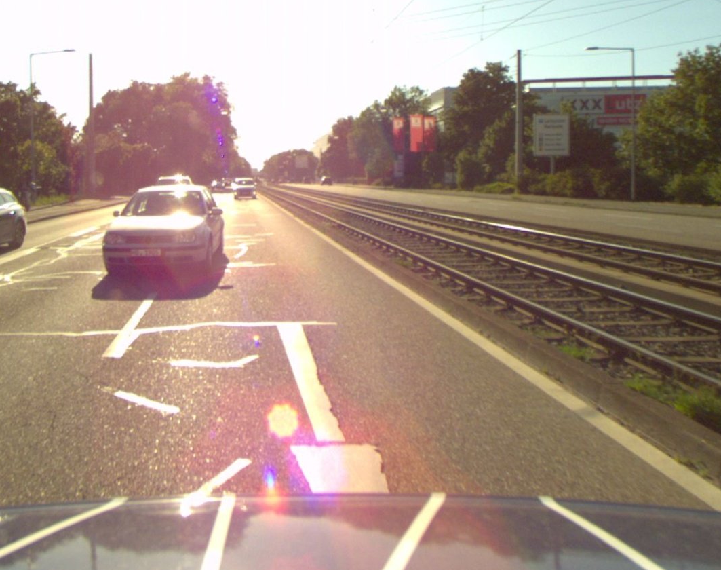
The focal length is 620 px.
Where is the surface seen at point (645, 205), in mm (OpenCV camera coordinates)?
(13557, -4230, 34248)

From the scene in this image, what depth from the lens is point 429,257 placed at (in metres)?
13.7

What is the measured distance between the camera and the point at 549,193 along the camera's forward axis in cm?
4885

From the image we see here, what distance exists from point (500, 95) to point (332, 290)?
6743cm

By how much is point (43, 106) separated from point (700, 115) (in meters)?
42.5

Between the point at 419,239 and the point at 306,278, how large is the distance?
7.07m

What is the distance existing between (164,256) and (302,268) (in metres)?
2.84

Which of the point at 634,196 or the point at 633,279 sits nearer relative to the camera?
the point at 633,279

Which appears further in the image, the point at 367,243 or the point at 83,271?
the point at 367,243

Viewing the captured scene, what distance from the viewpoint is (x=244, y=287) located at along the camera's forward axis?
9.27 m

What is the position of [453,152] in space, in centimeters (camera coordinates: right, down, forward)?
(986, -1542, 7354)

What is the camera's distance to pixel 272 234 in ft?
56.3

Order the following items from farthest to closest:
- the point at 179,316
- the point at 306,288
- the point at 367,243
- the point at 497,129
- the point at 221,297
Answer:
1. the point at 497,129
2. the point at 367,243
3. the point at 306,288
4. the point at 221,297
5. the point at 179,316

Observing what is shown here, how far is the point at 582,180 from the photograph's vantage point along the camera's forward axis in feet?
139

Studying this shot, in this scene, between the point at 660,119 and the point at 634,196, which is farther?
the point at 660,119

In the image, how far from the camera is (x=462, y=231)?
60.0 ft

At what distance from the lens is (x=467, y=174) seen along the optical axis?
61.7m

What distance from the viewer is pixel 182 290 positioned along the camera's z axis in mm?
9048

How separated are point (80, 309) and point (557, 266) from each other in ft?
26.6

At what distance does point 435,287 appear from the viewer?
33.0ft

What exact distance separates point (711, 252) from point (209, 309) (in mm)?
11430

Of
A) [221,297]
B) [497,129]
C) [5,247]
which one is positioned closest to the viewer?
[221,297]

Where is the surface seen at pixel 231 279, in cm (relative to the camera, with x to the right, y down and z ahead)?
(-213, -7, 980)
